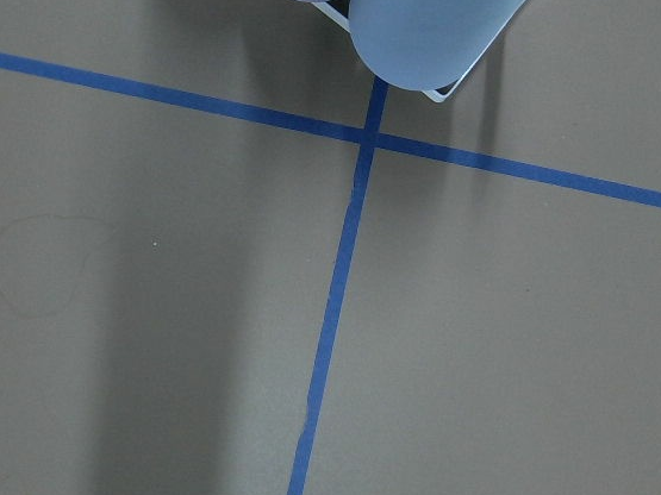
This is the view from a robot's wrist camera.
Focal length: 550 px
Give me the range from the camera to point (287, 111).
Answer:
0.375 m.
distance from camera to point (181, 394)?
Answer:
0.381 m.
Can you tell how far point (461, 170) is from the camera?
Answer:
0.380 m.
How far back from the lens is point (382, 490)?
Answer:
0.389 m.
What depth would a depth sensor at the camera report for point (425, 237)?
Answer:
0.382 m.
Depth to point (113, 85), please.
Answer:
0.369 m.
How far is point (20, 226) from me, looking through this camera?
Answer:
0.372 m.
